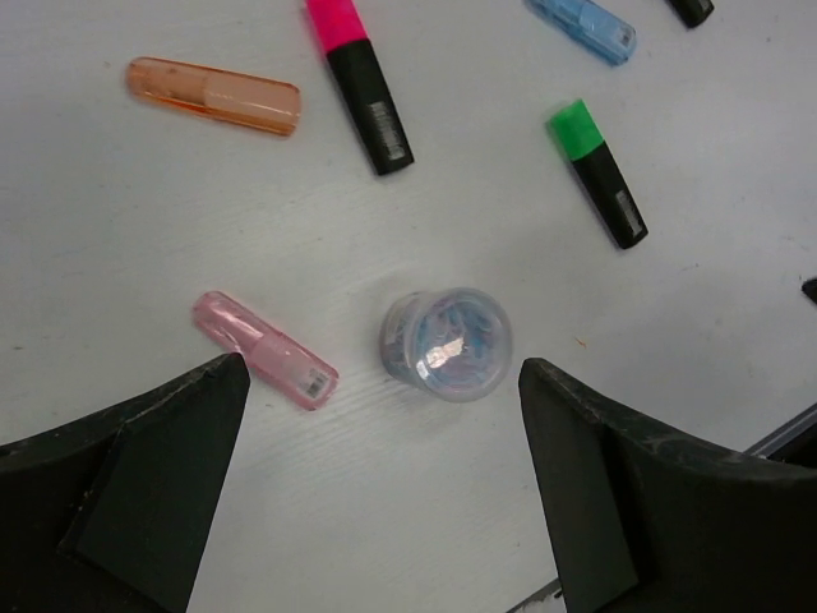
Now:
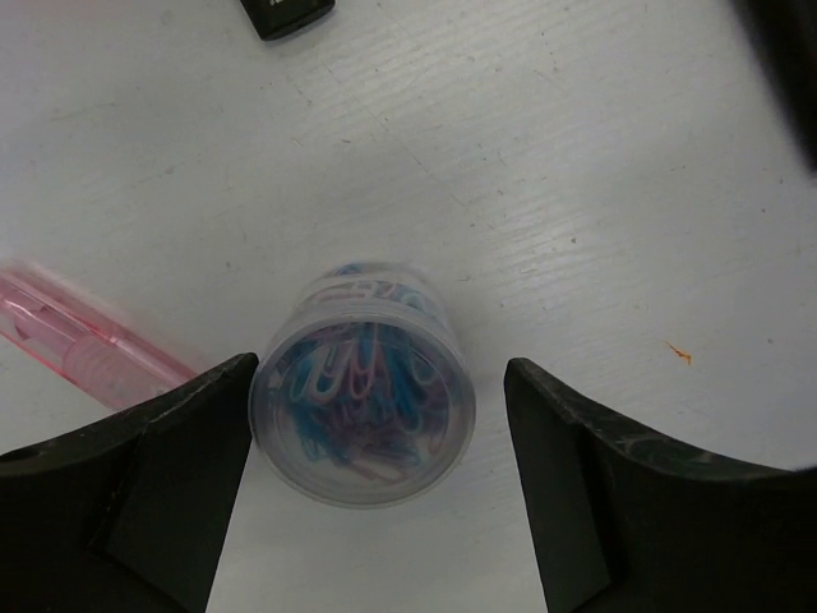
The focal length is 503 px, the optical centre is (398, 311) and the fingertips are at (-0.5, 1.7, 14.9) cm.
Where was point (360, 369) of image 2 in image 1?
[454, 326]
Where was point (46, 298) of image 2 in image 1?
[242, 310]
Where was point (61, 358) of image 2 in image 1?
[251, 347]
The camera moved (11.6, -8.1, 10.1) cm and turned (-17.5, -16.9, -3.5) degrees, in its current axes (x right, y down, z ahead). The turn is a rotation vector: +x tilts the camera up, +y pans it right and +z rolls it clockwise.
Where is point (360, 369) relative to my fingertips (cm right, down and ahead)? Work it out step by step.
Match in image 1: (454, 326)
Lens distortion: small
Without the rotation = (454, 326) rotated by (17.5, 16.9, 3.5) degrees = (625, 171)
Disparity in x = 625 − 360 = 265 px
Pixels from centre = 625 − 398 = 227 px
Depth = (focal length × move right − pixels from centre × move ahead) / disparity = (503 × 11.6 − 227 × 10.1) / 265 = (5834.8 − 2292.7) / 265 = 3542.1 / 265 = 13.4 cm
Right of the camera = (x − centre x) × depth / focal length = (360 − 398) × 13.4 / 503 = -1.0 cm
Down from the camera = (y − centre y) × depth / focal length = (369 − 311) × 13.4 / 503 = 1.5 cm
Offset = (right, down, depth) − fingertips = (-1.0, 1.5, 13.4) − (-0.5, 1.7, 14.9) = (-0.5, -0.2, -1.5) cm
Would closing now pinch that exact spot? maybe
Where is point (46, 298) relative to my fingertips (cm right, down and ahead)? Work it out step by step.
Match in image 1: (242, 310)
Lens distortion: small
Without the rotation = (242, 310) rotated by (17.5, 16.9, 3.5) degrees = (397, 149)
Disparity in x = 397 − 46 = 351 px
Pixels from centre = 397 − 398 = -1 px
Depth = (focal length × move right − pixels from centre × move ahead) / disparity = (503 × 11.6 − (-1) × 10.1) / 351 = (5834.8 − (-10.1)) / 351 = 5844.9 / 351 = 16.7 cm
Right of the camera ≈ -11.9 cm
Down from the camera ≈ -0.4 cm
Offset = (right, down, depth) − fingertips = (-11.9, -0.4, 16.7) − (-0.5, 1.7, 14.9) = (-11.4, -2.1, 1.8) cm
Would closing now pinch that exact spot? no
